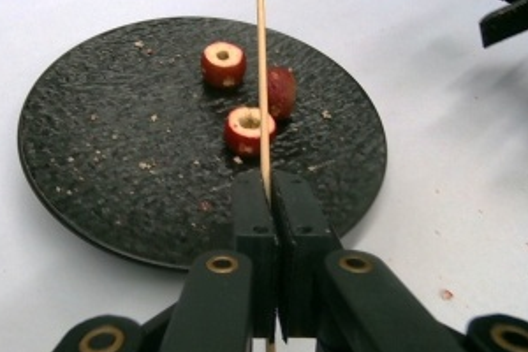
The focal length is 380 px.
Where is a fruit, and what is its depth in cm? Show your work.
Location: (222, 55)
Edges: (201, 65), (245, 65)
Span in pixels = 245 - 201 = 44 px
Real span ~ 2.8 cm
Distance = focal length * real span / span in pixels = 380 * 2.8 / 44 = 24.2 cm
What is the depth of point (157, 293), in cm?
17.6
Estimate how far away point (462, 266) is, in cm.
20.2
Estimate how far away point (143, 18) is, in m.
0.319
